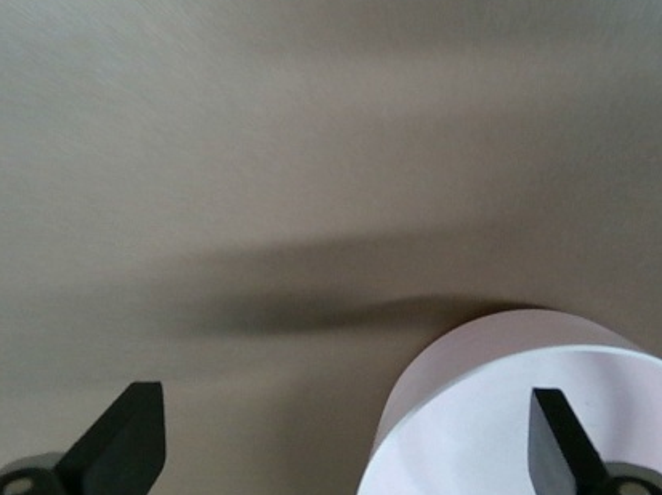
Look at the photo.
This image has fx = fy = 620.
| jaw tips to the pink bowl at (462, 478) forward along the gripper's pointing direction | 6.0 centimetres. |
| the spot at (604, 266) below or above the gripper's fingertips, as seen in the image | Above. |
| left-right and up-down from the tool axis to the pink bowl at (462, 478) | Right by 3.8 centimetres and down by 5.0 centimetres. |
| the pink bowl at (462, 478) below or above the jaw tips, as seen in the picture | Below. |
